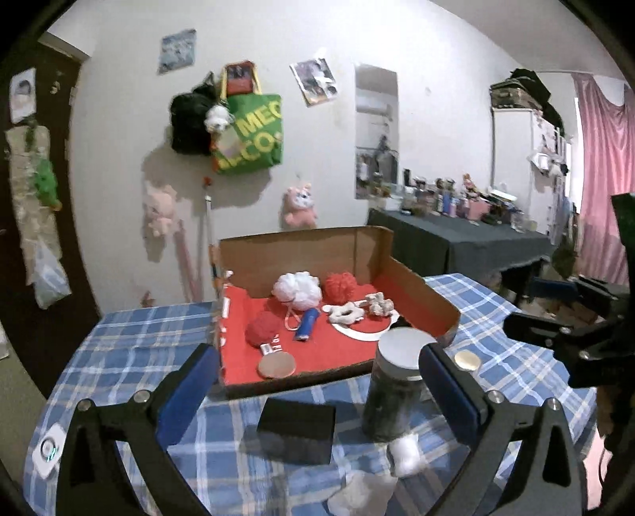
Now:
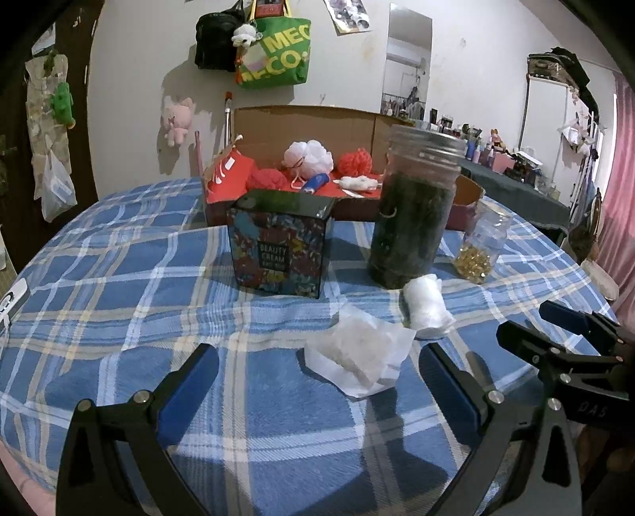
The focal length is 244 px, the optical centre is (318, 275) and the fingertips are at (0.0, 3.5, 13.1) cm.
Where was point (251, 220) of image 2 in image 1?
[276, 439]
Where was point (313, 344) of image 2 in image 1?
[333, 502]
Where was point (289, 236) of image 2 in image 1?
[308, 445]
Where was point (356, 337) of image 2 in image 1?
[358, 493]
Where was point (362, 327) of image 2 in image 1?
[361, 485]
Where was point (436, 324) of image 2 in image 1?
[413, 471]
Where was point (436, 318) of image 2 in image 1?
[413, 467]
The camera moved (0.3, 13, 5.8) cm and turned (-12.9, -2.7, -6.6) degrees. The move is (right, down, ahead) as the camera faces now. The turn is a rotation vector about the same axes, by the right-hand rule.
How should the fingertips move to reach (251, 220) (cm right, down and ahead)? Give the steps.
Same point in image 1: (276, 439)
Lens distortion: too large to triangulate
Depth ≈ 14.9 cm
Right of the camera ≈ -4.3 cm
Down from the camera ≈ -3.5 cm
From the fingertips = (right, down, depth) − fingertips = (-4.3, -3.5, 14.9) − (0.0, 3.5, 13.1) = (-4.3, -7.0, 1.8) cm
Is that point where the fingertips would close? no
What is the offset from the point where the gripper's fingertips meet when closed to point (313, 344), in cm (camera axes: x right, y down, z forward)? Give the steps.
Same point in image 1: (333, 502)
Lens distortion: too large to triangulate
Depth ≈ 13.3 cm
Right of the camera = (x − centre x) × depth / focal length = (313 − 318) × 13.3 / 244 = -0.3 cm
Down from the camera = (y − centre y) × depth / focal length = (344 − 275) × 13.3 / 244 = 3.8 cm
From the fingertips = (right, down, depth) − fingertips = (-0.3, 3.8, 13.3) − (0.0, 3.5, 13.1) = (-0.3, 0.3, 0.2) cm
Is that point where the fingertips would close? yes
